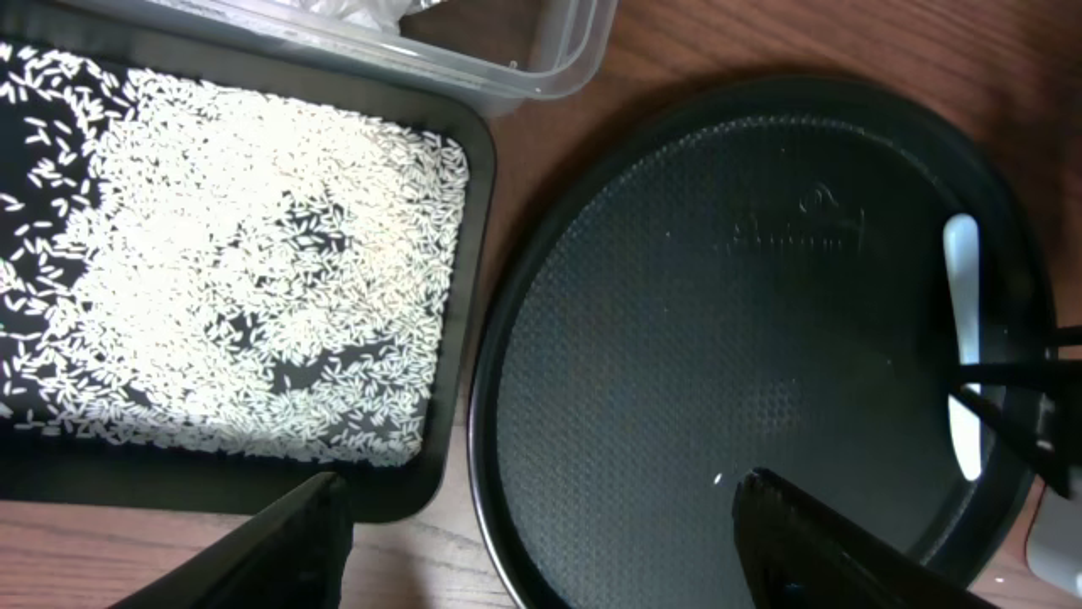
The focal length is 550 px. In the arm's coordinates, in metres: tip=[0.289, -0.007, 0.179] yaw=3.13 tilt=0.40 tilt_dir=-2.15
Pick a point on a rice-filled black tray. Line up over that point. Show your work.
Rice-filled black tray: at (70, 464)
Where the gripper would land: (463, 328)
Gap right in the image ≈ -0.173 m
Gap up in the image ≈ -0.055 m
Image right, in the arm's axes = (cos(yaw), sin(yaw)) = (cos(3.13), sin(3.13)) = (-1.000, 0.012)
Image up, in the arm's axes = (-sin(yaw), cos(yaw)) = (-0.012, -1.000)
Move = gap right × image right + gap up × image up = -0.173 × (-1.000, 0.012) + (-0.055) × (-0.012, -1.000) = (0.174, 0.053) m
New position = tip + move = (0.289, -0.007) + (0.174, 0.053) = (0.463, 0.046) m
Distance to move = √(0.174² + 0.053²) = 0.182 m
Already lined up (within 0.02 m)? 0.182 ≥ 0.02, so no
